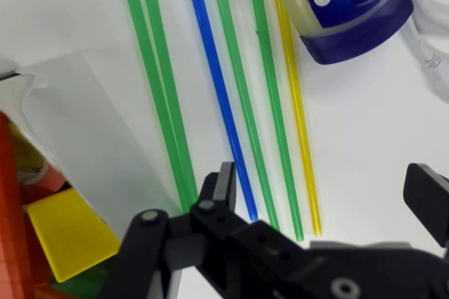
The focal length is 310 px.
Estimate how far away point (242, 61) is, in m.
0.236
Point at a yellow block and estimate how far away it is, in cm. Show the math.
Position in the image: (79, 241)
Edge pixels: (55, 194), (91, 267)
Size in pixels = √((91 - 55)² + (267 - 194)²) = 81 px
Actual size ≈ 4.9 cm
Depth = focal length × actual size / size in pixels = 310 × 4.9 / 81 = 18.8 cm
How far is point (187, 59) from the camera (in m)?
0.232
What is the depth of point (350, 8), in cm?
18.5
